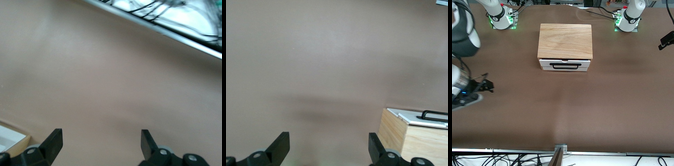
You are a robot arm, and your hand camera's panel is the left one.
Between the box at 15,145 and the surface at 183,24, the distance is 27.1in.
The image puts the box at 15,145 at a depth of 17.3in.
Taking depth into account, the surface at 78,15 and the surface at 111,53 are 7.3in apart.
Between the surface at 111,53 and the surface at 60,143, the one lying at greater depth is the surface at 111,53.
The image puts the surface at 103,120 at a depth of 20.0in.
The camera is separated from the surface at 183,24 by 17.5in.
